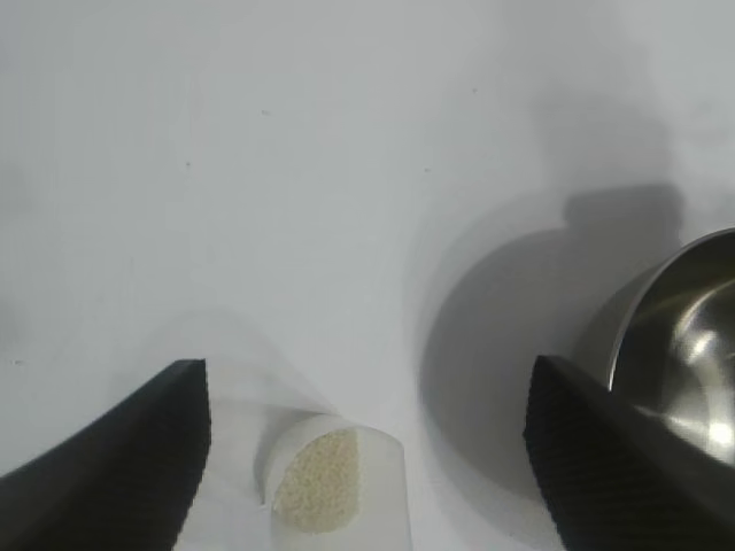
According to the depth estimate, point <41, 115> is 0.317 m from the camera.
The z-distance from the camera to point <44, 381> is 0.298 m.
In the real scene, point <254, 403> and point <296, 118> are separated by 0.167 m, point to point.
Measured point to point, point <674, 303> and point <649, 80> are 0.168 m apart.
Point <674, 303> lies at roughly 0.372 m from the camera.
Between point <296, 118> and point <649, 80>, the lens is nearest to point <296, 118>.
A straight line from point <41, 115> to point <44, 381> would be 0.139 m long.
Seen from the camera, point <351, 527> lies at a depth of 0.327 m.
